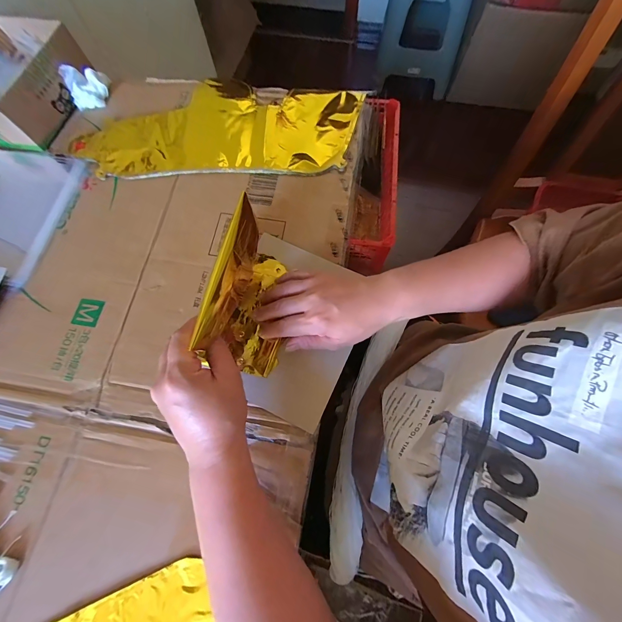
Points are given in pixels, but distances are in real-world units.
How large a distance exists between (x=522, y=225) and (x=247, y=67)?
1825 mm

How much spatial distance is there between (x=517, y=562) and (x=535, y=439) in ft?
0.23

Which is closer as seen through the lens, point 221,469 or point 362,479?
point 221,469

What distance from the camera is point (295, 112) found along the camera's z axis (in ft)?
1.51

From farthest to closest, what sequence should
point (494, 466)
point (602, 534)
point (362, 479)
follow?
point (362, 479) → point (494, 466) → point (602, 534)

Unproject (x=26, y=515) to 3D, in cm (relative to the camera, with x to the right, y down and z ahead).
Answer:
(-28.4, 20.5, 29.8)

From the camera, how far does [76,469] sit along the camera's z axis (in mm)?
308

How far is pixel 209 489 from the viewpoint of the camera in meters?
0.22

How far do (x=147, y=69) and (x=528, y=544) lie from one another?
178.5 centimetres

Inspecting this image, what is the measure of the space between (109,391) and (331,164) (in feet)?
1.31

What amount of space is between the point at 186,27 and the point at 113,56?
348 mm

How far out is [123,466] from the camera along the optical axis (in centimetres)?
30.9

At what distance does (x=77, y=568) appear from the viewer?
0.28 metres

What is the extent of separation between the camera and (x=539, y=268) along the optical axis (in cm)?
29.1

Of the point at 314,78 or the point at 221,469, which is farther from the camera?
the point at 314,78

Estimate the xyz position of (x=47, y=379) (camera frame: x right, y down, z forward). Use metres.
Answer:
(-0.302, 0.078, 0.341)

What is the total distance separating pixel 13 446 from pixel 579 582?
47.9 centimetres

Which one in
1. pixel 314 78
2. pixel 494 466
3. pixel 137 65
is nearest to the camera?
pixel 494 466

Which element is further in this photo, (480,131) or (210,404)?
(480,131)

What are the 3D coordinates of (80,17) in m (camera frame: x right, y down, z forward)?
(-0.844, -1.076, 1.091)

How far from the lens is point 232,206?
0.41 metres

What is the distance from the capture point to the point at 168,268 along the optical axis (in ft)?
1.24

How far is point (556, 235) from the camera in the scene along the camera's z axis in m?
0.28
